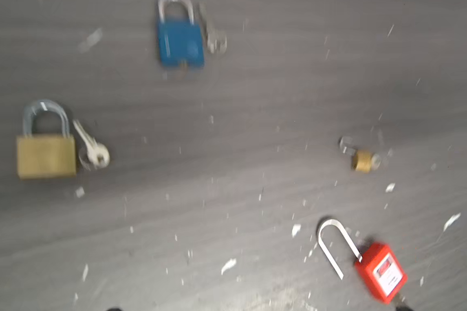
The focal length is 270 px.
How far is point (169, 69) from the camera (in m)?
0.247
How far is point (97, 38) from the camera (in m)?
0.228
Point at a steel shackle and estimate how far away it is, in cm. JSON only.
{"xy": [43, 105], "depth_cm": 20.8}
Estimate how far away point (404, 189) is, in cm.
33.9
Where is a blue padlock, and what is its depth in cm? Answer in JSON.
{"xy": [181, 51], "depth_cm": 23.9}
